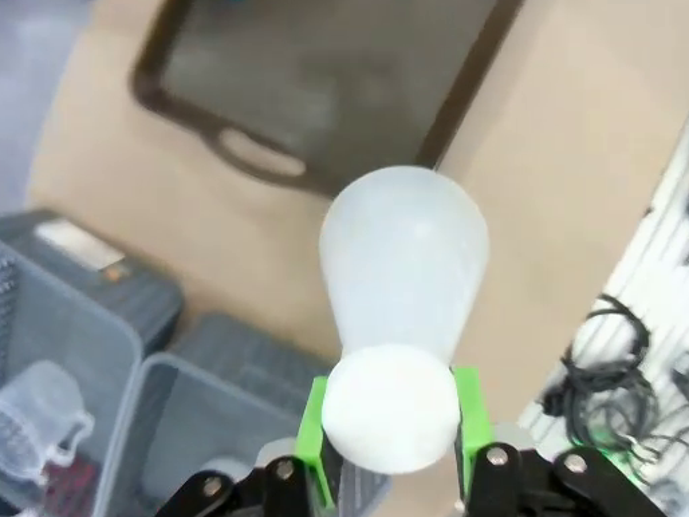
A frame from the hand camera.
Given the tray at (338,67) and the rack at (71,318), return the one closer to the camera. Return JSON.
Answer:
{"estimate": "tray"}
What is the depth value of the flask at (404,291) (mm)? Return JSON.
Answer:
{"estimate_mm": 164}
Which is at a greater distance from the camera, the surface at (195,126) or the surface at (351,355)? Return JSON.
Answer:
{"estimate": "surface at (195,126)"}
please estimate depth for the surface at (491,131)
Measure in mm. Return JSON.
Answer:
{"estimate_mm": 419}
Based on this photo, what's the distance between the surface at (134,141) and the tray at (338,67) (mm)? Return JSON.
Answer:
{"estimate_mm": 208}
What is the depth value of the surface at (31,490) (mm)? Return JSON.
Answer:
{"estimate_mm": 434}
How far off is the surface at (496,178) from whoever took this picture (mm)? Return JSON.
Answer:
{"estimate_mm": 430}
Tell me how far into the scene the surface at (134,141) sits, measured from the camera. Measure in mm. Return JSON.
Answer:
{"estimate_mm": 437}
